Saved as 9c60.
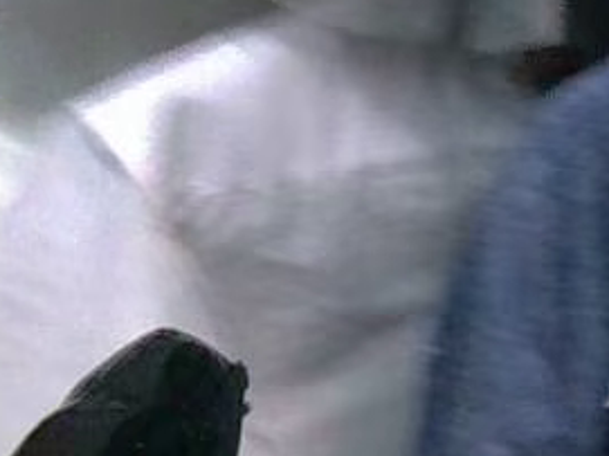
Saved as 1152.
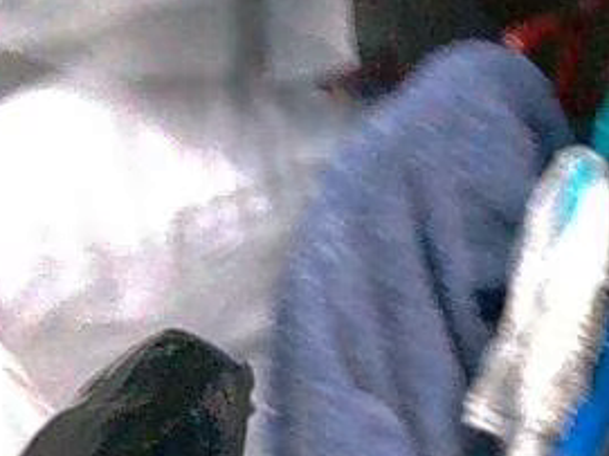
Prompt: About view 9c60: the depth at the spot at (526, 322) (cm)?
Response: 20.6 cm

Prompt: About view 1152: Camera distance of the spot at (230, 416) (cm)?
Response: 9.5 cm

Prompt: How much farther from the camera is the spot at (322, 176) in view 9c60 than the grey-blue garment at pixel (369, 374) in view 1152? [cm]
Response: 7.4 cm

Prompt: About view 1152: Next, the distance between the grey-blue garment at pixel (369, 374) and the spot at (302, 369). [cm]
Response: 1.7 cm

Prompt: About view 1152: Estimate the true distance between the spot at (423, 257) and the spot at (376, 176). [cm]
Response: 2.4 cm

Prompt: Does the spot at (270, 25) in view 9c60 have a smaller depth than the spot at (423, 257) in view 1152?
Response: No

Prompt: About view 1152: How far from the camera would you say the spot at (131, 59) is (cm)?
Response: 27.9 cm

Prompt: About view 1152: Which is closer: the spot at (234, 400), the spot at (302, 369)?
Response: The spot at (234, 400)

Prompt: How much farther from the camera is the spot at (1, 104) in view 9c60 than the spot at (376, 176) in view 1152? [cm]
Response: 10.6 cm

